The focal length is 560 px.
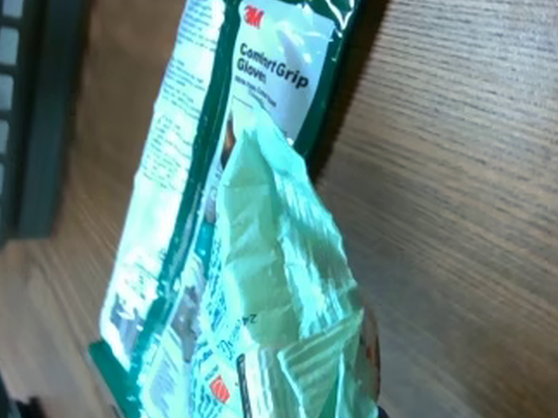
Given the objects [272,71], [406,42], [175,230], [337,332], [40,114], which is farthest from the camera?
[40,114]

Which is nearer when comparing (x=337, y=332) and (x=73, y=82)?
(x=337, y=332)

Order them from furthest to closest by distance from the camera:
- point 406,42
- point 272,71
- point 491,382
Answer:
point 272,71 → point 406,42 → point 491,382

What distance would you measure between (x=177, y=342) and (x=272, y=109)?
0.446ft

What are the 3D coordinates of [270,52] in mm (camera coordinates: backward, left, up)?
(-241, 3, 66)

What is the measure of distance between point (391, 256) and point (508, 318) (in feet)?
0.17

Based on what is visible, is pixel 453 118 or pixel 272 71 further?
pixel 272 71

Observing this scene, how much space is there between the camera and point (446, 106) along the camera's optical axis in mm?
188

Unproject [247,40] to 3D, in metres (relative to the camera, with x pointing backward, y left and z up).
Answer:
(-0.255, 0.013, 0.075)

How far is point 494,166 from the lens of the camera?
172 millimetres

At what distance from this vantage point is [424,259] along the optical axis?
193 mm

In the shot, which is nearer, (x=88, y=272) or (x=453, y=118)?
(x=453, y=118)

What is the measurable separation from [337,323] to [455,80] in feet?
0.42

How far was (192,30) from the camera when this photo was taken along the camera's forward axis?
0.978 ft

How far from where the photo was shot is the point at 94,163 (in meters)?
0.44

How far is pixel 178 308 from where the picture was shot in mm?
303

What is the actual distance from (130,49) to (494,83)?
0.29 m

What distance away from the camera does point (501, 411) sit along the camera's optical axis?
0.17m

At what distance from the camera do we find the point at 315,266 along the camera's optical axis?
0.09m

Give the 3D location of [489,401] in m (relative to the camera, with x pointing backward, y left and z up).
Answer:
(-0.170, -0.067, -0.061)

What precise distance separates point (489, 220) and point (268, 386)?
0.391ft

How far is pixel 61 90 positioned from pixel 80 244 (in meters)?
0.13

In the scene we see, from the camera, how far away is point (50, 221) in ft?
1.71
